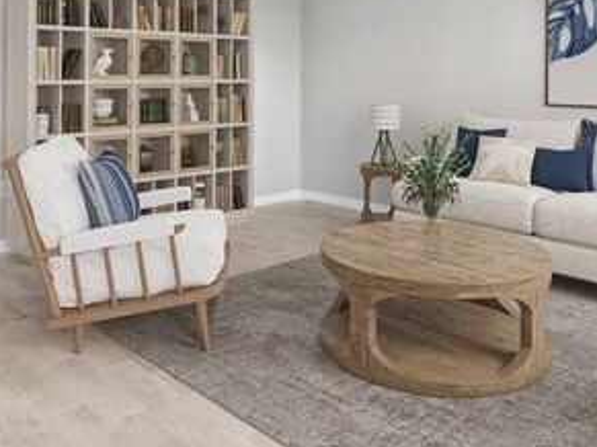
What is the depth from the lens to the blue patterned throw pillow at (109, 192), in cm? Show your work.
Opposite edges: (107, 147), (126, 222)
Actual size across the view ≈ 37.2 cm
Size in pixels = sqrt((126 - 107)^2 + (222 - 147)^2) = 77 px
Focal length ≈ 660 px
Distance = focal length * actual size / size in pixels = 660 * 37.2 / 77 = 318.9 cm
